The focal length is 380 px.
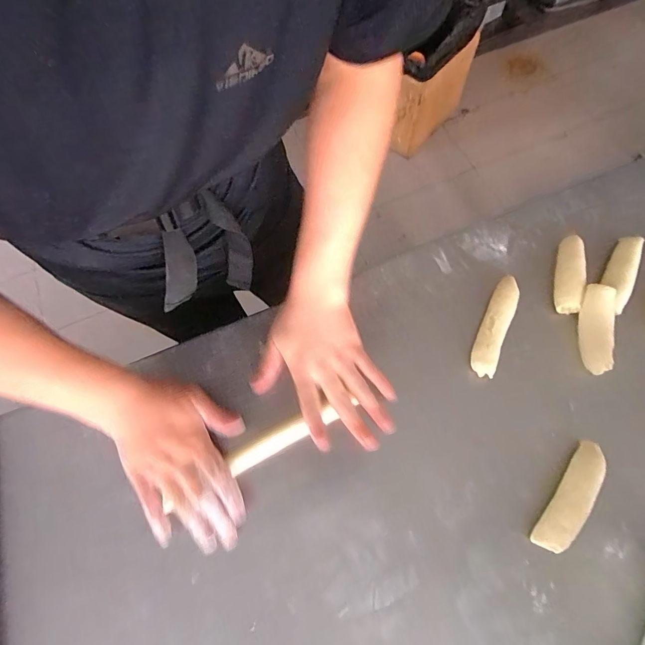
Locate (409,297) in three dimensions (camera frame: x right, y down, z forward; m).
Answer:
(0.119, -0.034, 0.523)

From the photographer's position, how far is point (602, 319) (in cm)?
46.4

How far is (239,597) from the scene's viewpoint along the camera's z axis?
15.56 inches

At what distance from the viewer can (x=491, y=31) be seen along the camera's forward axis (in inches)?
82.79

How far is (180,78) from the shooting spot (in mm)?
219

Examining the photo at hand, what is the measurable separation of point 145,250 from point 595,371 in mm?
530

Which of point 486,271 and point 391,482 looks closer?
point 391,482

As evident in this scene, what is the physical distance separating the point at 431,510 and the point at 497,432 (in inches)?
4.60

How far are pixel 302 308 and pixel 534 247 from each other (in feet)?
1.12

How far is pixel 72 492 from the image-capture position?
45.5 centimetres

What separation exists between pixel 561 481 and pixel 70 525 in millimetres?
549

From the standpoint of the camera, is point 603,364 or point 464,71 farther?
point 464,71

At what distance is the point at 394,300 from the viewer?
519 mm

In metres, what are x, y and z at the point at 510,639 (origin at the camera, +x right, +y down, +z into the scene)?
(0.183, 0.310, 0.375)

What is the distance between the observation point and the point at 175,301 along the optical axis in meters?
0.42

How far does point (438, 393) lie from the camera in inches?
18.39

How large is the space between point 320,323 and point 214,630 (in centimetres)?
33.5

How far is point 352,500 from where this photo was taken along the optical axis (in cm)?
42.8

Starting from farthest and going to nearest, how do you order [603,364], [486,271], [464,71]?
[464,71] > [486,271] > [603,364]

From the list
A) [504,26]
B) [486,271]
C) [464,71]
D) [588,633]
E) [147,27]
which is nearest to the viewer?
[147,27]

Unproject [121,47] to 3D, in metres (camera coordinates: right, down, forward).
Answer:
(-0.102, -0.140, 0.195)

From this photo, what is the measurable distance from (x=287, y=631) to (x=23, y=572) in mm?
306

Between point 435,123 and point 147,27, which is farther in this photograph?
point 435,123
